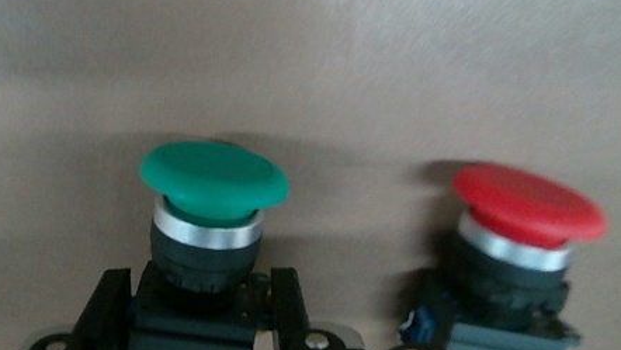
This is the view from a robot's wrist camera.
If the green-capped button at (x=218, y=182) and the red-capped button at (x=520, y=205) traded places in a tray, with the red-capped button at (x=520, y=205) moving to where the green-capped button at (x=218, y=182) is, which way in the image would the red-capped button at (x=520, y=205) move, right or left?
Answer: left
Which of the red-capped button at (x=520, y=205) or the green-capped button at (x=218, y=182) does not have the other one to its left, from the camera's view?
Answer: the green-capped button
